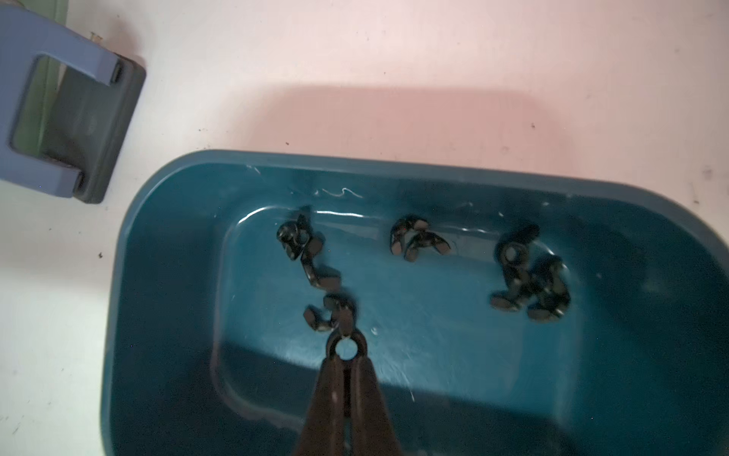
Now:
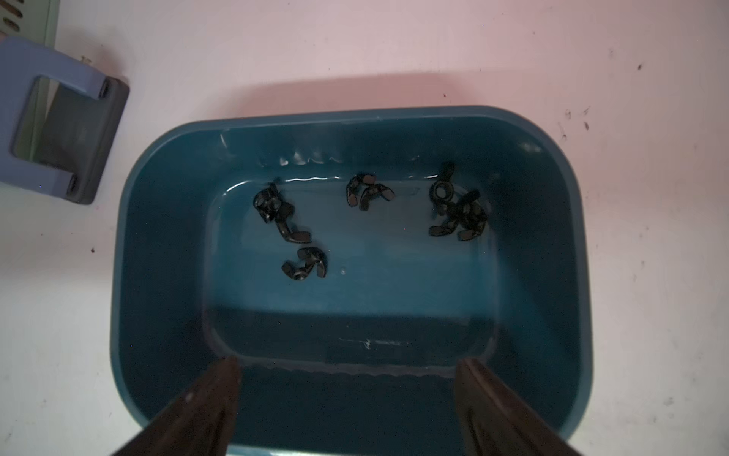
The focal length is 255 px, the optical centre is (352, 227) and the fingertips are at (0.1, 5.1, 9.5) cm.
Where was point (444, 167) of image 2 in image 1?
[522, 229]
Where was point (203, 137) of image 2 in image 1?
[223, 163]
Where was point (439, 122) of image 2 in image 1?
[529, 191]
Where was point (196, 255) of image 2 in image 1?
[208, 286]
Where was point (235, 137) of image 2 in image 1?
[261, 169]
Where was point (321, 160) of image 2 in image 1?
[363, 197]
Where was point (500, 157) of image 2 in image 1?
[612, 236]
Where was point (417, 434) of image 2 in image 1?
out of view
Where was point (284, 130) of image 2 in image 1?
[322, 171]
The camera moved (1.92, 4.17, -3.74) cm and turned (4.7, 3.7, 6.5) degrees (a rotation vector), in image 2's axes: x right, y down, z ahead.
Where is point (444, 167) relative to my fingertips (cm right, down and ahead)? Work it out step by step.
Same point in image 1: (522, 229)
Lens distortion: small, but non-square pixels can throw off triangulation
Depth by eye ≈ 18.5 cm
Right of the camera ≈ 6.7 cm
Down from the camera ≈ -4.0 cm
From the fingertips = (right, down, depth) − fingertips = (6.7, -4.0, 18.5) − (0.1, 5.1, 9.5) = (6.6, -9.1, 9.0) cm
Between the fingers? no
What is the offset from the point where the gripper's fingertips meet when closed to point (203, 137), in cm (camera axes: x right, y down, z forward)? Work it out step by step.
Same point in image 1: (223, 163)
Lens distortion: small
With the camera's turn undone = (223, 163) rotated by (-4.7, -3.7, -6.5) degrees = (198, 199)
Shift in y = 199 − 137 = 62 px
Pixels from centre = 199 − 227 = -28 px
Depth = (focal length × move down − pixels from centre × move ahead) / shift = (255 × 4.17 − (-28) × (-3.74)) / 62 = (1063.35 − 104.72) / 62 = 958.63 / 62 = 15.5 cm
Right of the camera ≈ -9.1 cm
Down from the camera ≈ -5.1 cm
From the fingertips = (right, down, depth) − fingertips = (-9.1, -5.1, 15.5) − (0.1, 5.1, 9.5) = (-9.2, -10.2, 6.0) cm
Between the fingers? no
